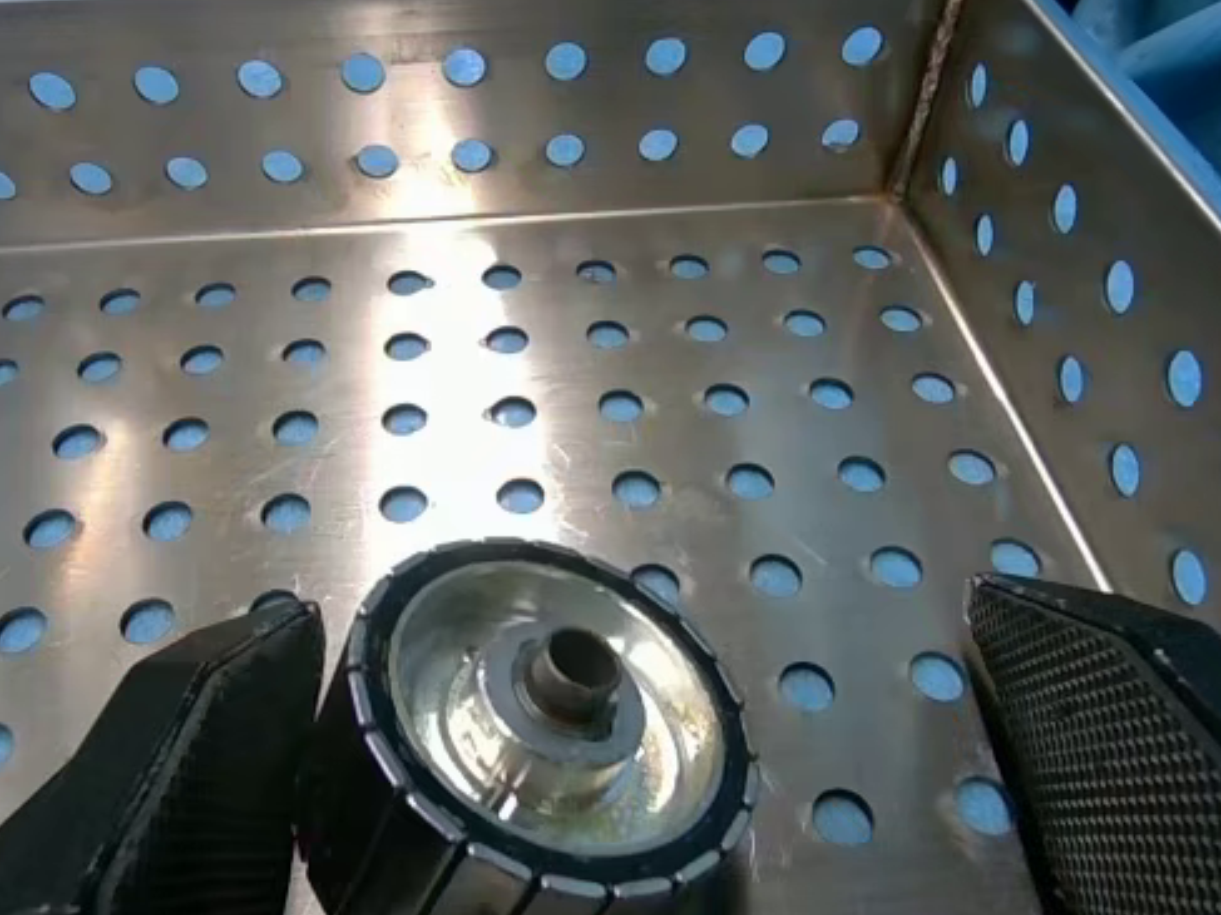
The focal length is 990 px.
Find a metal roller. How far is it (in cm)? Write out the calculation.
Location: (527, 768)
Edge pixels: (301, 784), (752, 801)
Apparent span = √((752 − 301)² + (801 − 784)²) = 451 px
Actual span ≈ 3.9 cm
Distance from the camera = focal length × actual span / apparent span = 990 × 3.9 / 451 = 8.6 cm
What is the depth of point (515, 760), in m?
0.08
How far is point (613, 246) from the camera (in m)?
0.17
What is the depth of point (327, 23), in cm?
15.0
